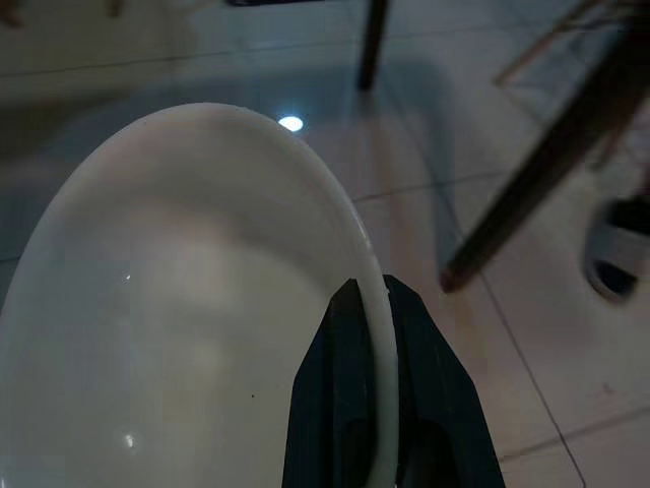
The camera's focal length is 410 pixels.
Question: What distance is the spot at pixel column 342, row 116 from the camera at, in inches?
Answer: approx. 40.4 inches

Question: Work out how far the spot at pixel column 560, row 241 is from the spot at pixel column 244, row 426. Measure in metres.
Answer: approx. 0.963 metres

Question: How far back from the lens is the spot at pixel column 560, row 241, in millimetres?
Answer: approx. 914 millimetres

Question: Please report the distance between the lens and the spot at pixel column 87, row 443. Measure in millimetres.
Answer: approx. 133 millimetres

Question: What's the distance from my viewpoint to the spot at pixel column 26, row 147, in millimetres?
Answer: approx. 897 millimetres

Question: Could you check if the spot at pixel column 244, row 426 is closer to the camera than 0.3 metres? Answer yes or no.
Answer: yes

